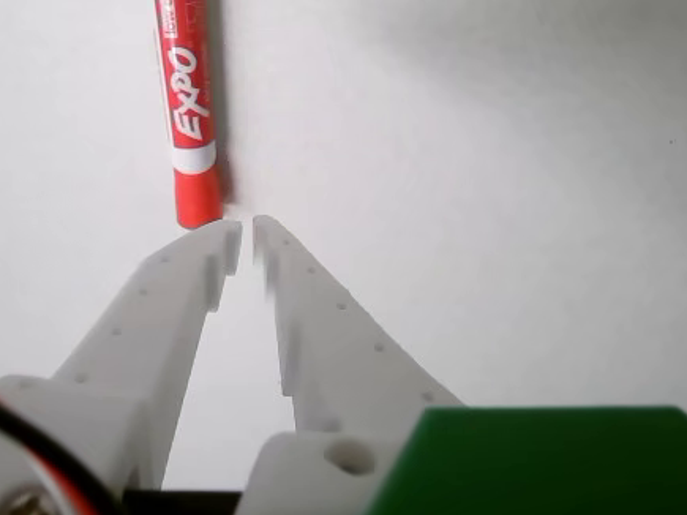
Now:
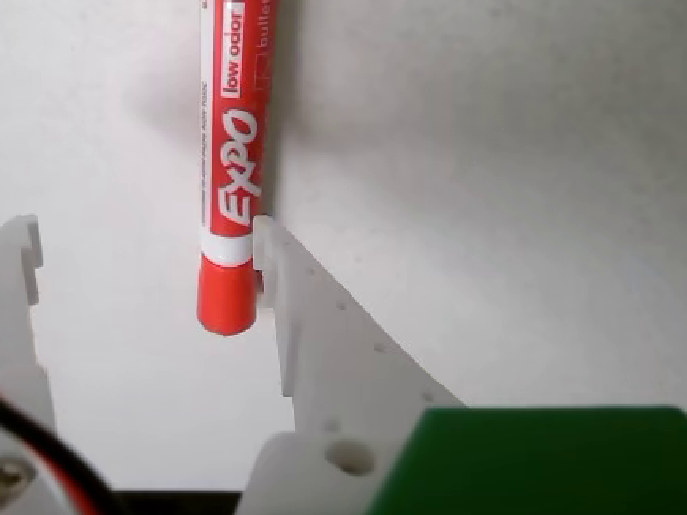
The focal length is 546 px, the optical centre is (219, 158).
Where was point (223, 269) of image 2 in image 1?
[190, 177]
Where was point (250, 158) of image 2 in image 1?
[194, 85]
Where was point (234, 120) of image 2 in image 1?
[177, 56]
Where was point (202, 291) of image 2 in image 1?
[178, 198]
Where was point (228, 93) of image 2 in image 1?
[169, 35]
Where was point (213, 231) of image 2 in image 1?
[176, 145]
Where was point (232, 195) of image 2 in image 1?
[184, 115]
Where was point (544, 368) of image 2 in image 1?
[465, 259]
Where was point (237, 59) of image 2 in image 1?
[172, 8]
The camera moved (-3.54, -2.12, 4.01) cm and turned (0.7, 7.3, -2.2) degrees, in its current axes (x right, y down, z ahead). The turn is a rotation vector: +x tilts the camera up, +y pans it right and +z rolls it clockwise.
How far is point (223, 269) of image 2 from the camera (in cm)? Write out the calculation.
Same point in image 1: (190, 177)
Lens distortion: small
Corrected for the turn = (190, 177) rotated by (-0.7, -7.3, 2.2) degrees = (119, 182)
Disparity in x = 119 - 223 = -104 px
Pixels from centre = 119 - 219 = -100 px
Depth = (focal length * move right - pixels from centre * move ahead) / disparity = (546 * (-3.54) - (-100) * 4.01) / (-104) = (-1932.84 - (-401)) / (-104) = -1531.84 / (-104) = 14.7 cm
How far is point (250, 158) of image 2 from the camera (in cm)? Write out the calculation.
Same point in image 1: (194, 85)
Lens distortion: small
Corrected for the turn = (194, 85) rotated by (-0.7, -7.3, 2.2) degrees = (126, 89)
Disparity in x = 126 - 250 = -124 px
Pixels from centre = 126 - 219 = -93 px
Depth = (focal length * move right - pixels from centre * move ahead) / disparity = (546 * (-3.54) - (-93) * 4.01) / (-124) = (-1932.84 - (-372.93)) / (-124) = -1559.91 / (-124) = 12.6 cm
